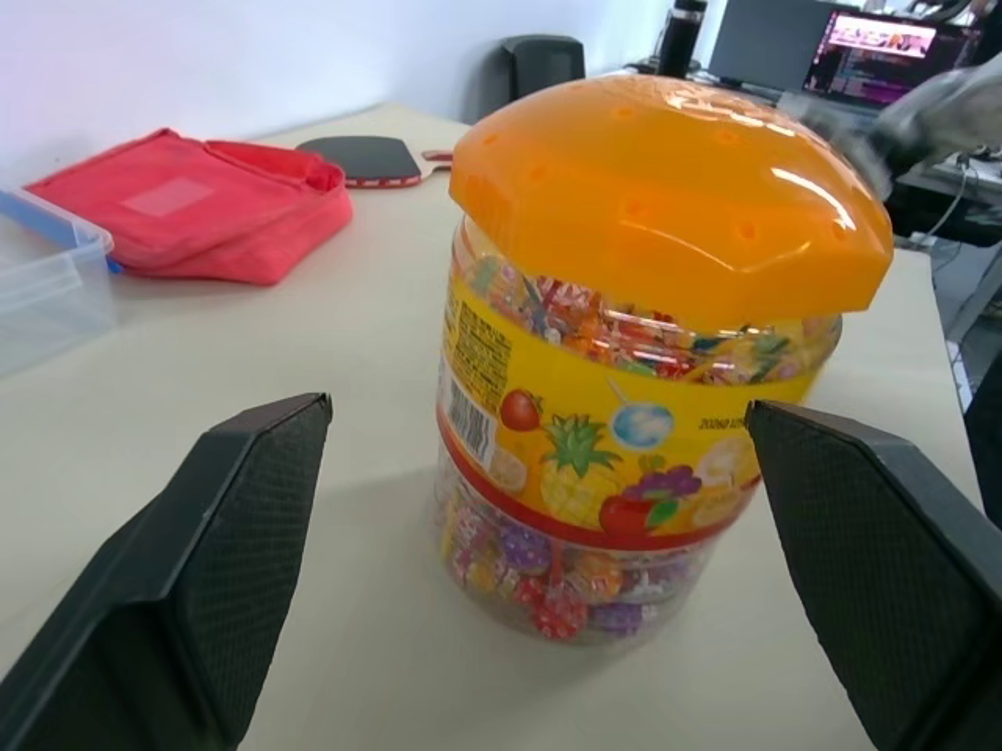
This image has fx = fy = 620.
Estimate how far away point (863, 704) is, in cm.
7.1
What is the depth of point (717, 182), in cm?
13.4
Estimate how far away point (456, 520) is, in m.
0.237
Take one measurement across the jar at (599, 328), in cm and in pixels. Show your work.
Actual span ~ 19.2 cm
Opposite edges: (452, 575), (738, 99)
Apparent span = sqrt((738 - 452)**2 + (575 - 99)**2) = 555 px
